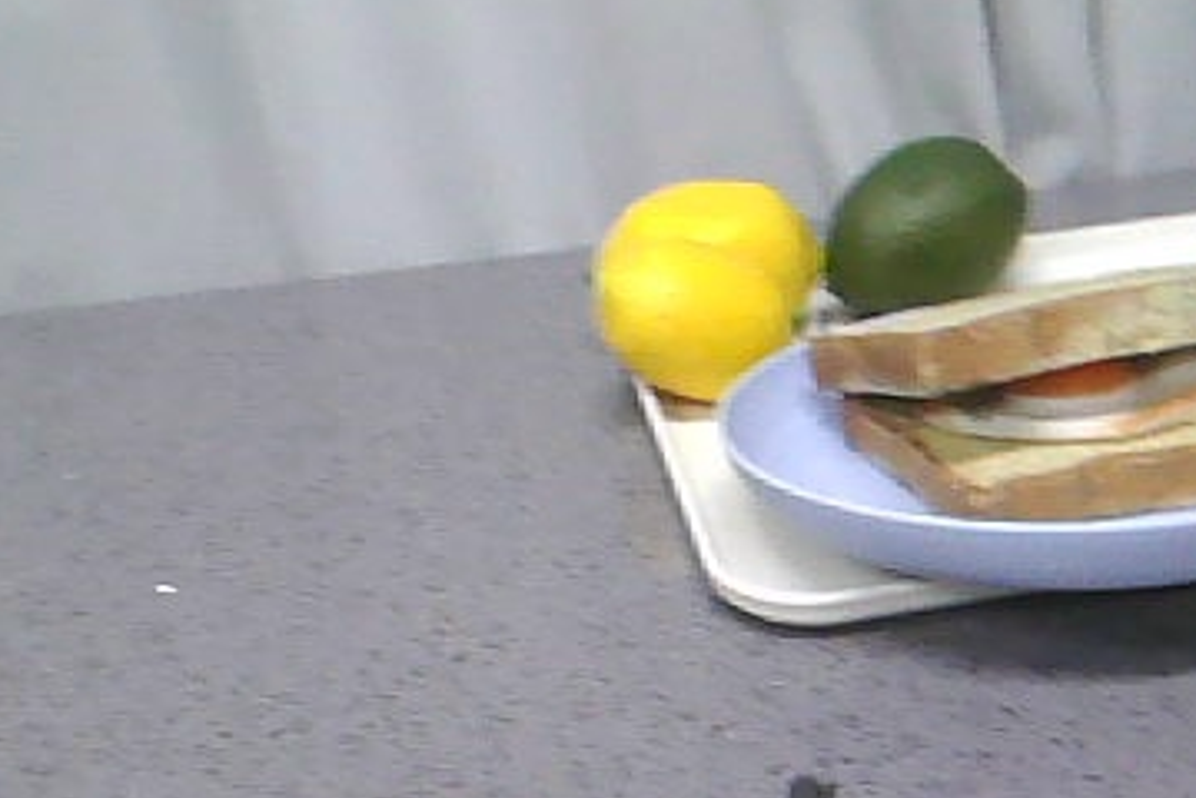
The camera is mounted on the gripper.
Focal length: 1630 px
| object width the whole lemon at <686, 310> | 2.7 inches |
